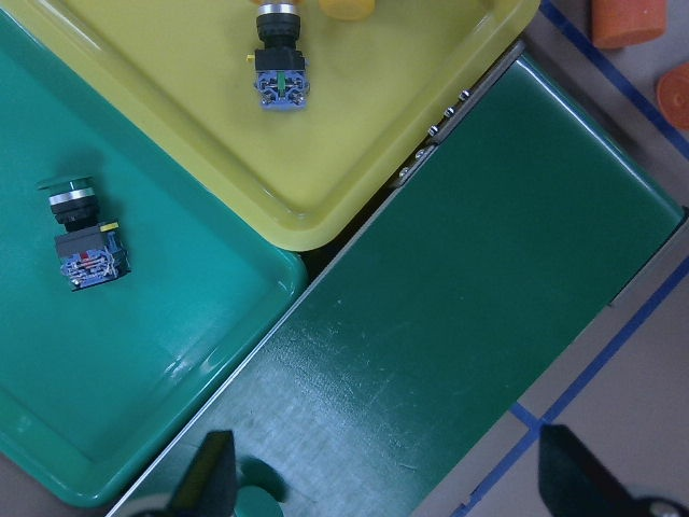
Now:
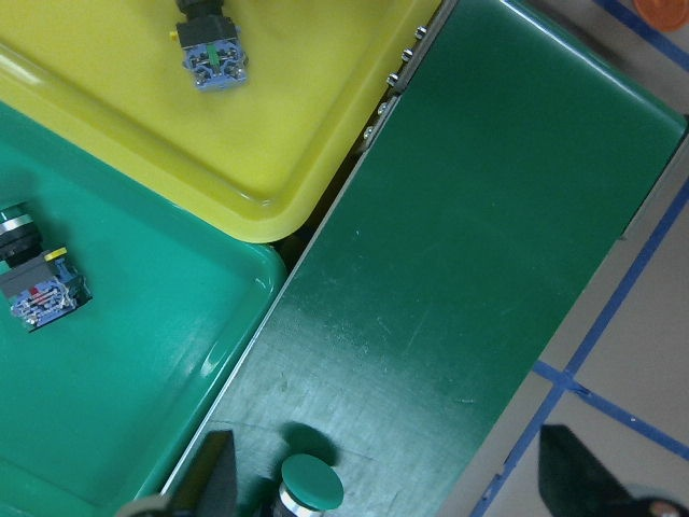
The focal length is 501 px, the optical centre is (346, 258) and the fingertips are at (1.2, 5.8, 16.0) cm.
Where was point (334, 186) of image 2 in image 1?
[363, 213]
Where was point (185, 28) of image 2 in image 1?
[262, 54]
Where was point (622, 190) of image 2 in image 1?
[617, 262]
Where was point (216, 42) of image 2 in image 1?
[286, 71]
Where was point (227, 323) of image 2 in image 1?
[242, 319]
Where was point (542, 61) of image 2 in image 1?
[563, 137]
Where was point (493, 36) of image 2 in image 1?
[526, 108]
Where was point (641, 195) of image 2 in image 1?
[632, 271]
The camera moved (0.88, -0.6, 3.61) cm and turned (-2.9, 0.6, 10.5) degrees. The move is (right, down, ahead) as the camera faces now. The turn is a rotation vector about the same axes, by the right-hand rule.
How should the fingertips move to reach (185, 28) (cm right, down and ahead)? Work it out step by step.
Same point in image 1: (262, 54)
Lens distortion: small
With the camera's turn undone = (262, 54) rotated by (2.9, -0.6, -10.5) degrees = (216, 43)
Shift in x = 216 - 185 = 31 px
Pixels from centre = 216 - 346 = -130 px
Depth = (focal length × move right - pixels from centre × move ahead) / shift = (501 × 0.88 - (-130) × 3.61) / 31 = (440.88 - (-469.3)) / 31 = 910.18 / 31 = 29.4 cm
Right of the camera = (x - centre x) × depth / focal length = (185 - 346) × 29.4 / 501 = -9.4 cm
Down from the camera = (y - centre y) × depth / focal length = (28 - 258) × 29.4 / 501 = -13.5 cm
Offset = (right, down, depth) - fingertips = (-9.4, -13.5, 29.4) - (1.2, 5.8, 16.0) = (-10.6, -19.3, 13.4) cm
Between the fingers? no
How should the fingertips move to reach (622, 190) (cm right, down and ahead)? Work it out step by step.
Same point in image 1: (617, 262)
Lens distortion: small
With the camera's turn undone = (617, 262) rotated by (2.9, -0.6, -10.5) degrees = (605, 188)
Shift in x = 605 - 622 = -17 px
Pixels from centre = 605 - 346 = 259 px
Depth = (focal length × move right - pixels from centre × move ahead) / shift = (501 × 0.88 - 259 × 3.61) / (-17) = (440.88 - 934.99) / (-17) = -494.11 / (-17) = 29.1 cm
Right of the camera = (x - centre x) × depth / focal length = (622 - 346) × 29.1 / 501 = 16.0 cm
Down from the camera = (y - centre y) × depth / focal length = (190 - 258) × 29.1 / 501 = -3.9 cm
Offset = (right, down, depth) - fingertips = (16.0, -3.9, 29.1) - (1.2, 5.8, 16.0) = (14.8, -9.7, 13.1) cm
Between the fingers? no
